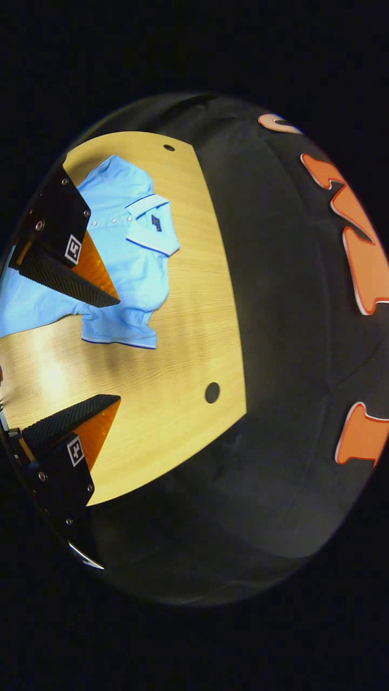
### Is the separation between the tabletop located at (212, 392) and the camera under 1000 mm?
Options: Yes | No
Yes

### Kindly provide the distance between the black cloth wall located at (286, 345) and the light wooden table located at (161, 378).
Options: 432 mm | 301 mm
301 mm

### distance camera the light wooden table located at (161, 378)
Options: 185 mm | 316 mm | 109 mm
316 mm

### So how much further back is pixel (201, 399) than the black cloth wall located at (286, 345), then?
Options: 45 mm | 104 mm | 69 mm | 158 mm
69 mm

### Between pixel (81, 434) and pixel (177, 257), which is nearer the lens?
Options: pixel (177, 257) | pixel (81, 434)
pixel (81, 434)

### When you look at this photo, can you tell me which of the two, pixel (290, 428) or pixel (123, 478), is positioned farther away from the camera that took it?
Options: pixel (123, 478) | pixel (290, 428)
pixel (290, 428)

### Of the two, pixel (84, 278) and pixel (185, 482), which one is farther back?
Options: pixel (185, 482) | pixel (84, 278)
pixel (185, 482)

